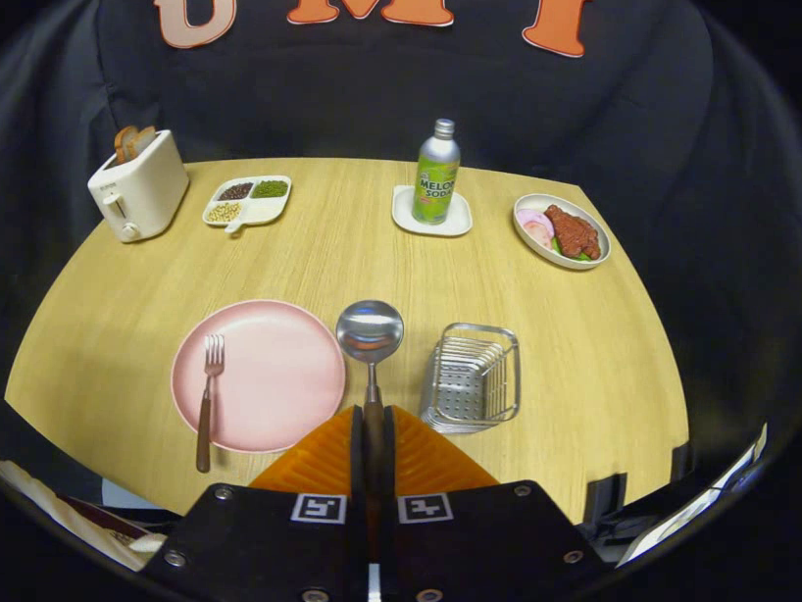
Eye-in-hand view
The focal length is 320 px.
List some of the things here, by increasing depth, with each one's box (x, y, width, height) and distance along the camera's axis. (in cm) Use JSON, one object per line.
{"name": "metal wire basket", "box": [420, 323, 101, 110], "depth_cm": 31.8}
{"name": "pink plate", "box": [172, 300, 173, 153], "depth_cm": 33.1}
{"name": "fork with brown handle", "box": [196, 334, 29, 139], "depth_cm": 35.1}
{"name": "green soda bottle", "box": [412, 119, 48, 106], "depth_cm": 40.9}
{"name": "white toaster", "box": [87, 130, 102, 112], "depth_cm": 41.8}
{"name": "white divided dish", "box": [391, 184, 82, 52], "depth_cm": 51.6}
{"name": "white divided dish", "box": [202, 176, 90, 58], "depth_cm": 51.7}

